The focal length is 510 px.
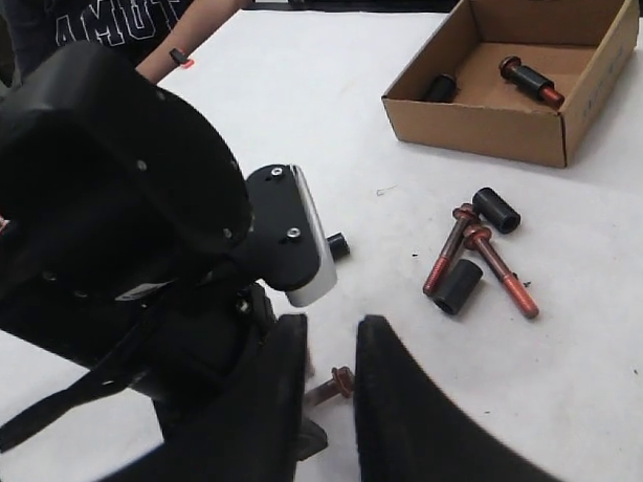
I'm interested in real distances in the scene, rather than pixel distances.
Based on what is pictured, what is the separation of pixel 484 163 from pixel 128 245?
33.3cm

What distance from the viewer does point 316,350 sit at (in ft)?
1.204

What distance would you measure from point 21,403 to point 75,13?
0.752 metres

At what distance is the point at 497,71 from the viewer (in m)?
0.473

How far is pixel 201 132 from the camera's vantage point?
0.167m

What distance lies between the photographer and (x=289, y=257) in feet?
0.665

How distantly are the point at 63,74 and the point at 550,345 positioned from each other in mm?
285

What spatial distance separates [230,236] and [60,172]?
5.1cm

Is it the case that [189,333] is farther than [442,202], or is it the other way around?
[442,202]

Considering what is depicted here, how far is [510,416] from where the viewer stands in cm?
29.1

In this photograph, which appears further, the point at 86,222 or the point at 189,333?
the point at 189,333

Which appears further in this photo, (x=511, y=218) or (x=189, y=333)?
(x=511, y=218)

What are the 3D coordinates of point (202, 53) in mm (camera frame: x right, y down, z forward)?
(-184, -289, 786)

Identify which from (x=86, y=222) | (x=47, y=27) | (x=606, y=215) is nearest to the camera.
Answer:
(x=86, y=222)

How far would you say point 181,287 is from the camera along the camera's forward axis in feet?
0.599

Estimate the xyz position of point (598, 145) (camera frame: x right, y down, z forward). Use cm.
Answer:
(20.7, -7.2, 38.2)

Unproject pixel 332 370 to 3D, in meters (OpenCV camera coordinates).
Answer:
(0.007, 0.086, 0.349)

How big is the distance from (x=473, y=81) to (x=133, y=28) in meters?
0.720

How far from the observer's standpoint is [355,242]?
41.6cm

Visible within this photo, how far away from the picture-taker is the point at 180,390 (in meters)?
0.207

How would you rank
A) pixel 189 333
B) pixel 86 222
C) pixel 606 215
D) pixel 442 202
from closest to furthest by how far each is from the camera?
1. pixel 86 222
2. pixel 189 333
3. pixel 606 215
4. pixel 442 202

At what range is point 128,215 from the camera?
142 mm

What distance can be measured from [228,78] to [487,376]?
54.1 cm
